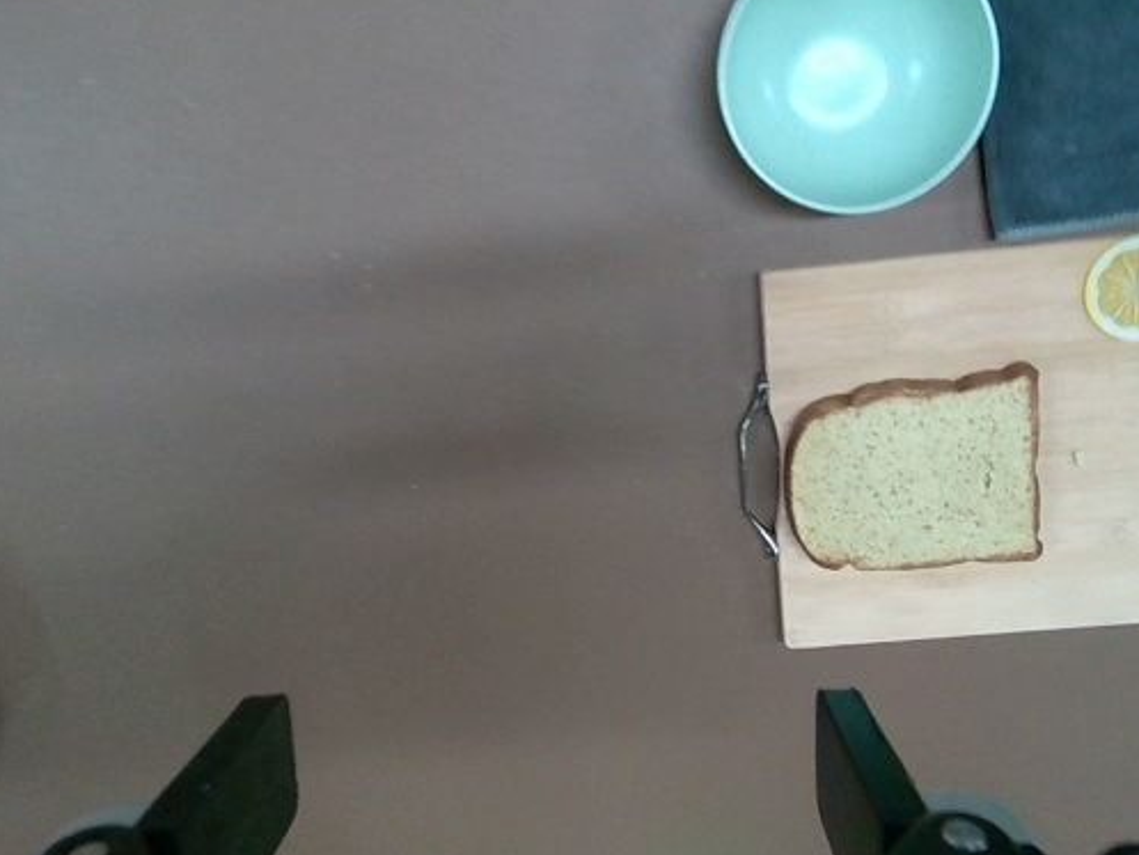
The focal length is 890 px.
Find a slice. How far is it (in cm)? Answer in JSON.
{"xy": [913, 471], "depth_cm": 50.8}
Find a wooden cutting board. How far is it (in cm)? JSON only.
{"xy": [954, 315], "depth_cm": 49.5}
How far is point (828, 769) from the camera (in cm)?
14.0
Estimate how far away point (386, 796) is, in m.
0.605
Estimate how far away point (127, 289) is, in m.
0.520
